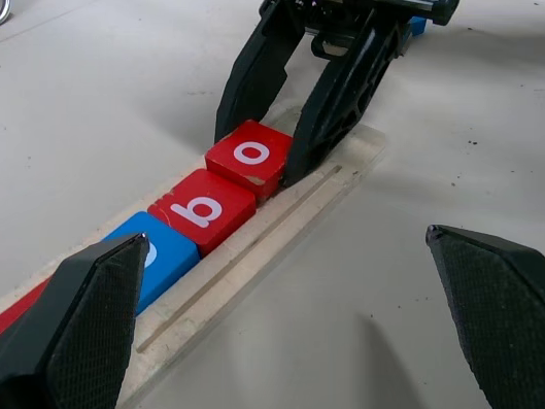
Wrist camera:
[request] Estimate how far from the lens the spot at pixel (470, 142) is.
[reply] approximately 0.195 m
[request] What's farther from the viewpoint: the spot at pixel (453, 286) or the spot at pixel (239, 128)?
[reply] the spot at pixel (239, 128)
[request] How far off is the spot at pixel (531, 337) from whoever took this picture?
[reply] approximately 0.067 m
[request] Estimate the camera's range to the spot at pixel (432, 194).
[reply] approximately 0.172 m
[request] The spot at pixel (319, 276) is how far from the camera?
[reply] approximately 0.144 m
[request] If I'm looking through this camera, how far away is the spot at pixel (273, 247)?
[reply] approximately 0.150 m
